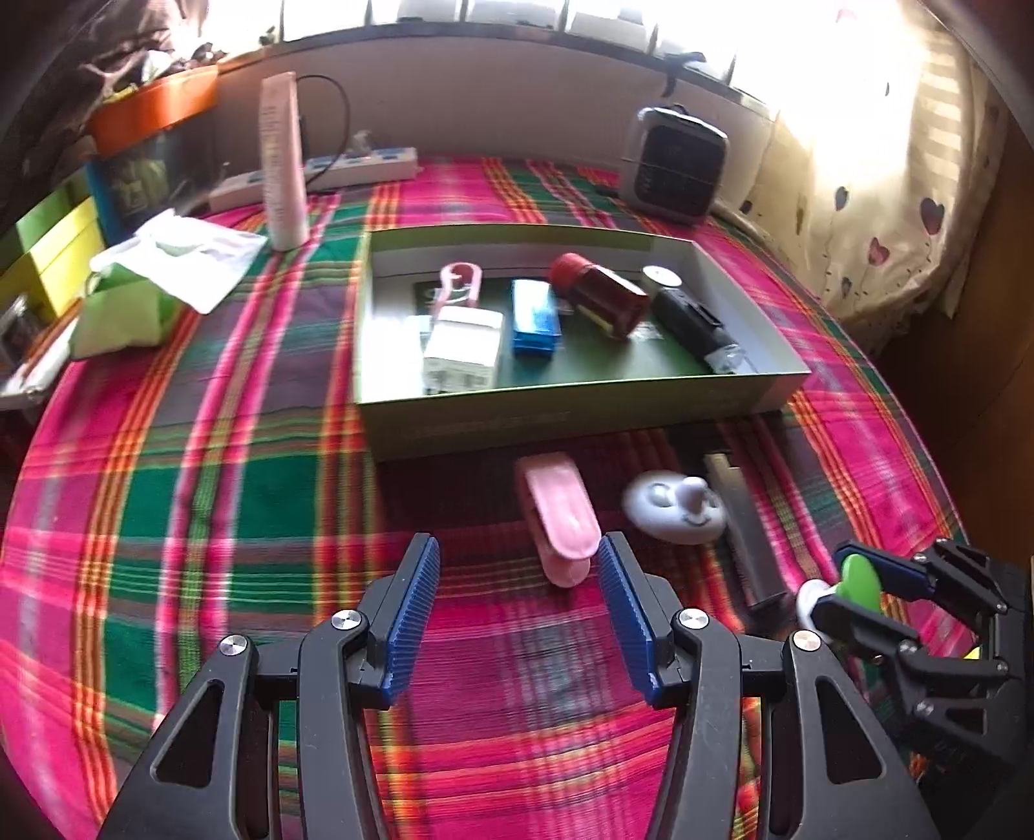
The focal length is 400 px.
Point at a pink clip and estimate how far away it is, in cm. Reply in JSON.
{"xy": [558, 517], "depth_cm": 13.4}
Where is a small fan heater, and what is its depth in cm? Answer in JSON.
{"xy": [676, 165], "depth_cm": 33.4}
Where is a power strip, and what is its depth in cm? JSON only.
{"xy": [337, 172], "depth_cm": 33.3}
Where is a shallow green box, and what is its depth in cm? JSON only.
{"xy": [569, 403], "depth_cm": 15.3}
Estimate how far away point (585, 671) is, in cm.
11.8
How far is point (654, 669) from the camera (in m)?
0.066
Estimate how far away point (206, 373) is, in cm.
17.1
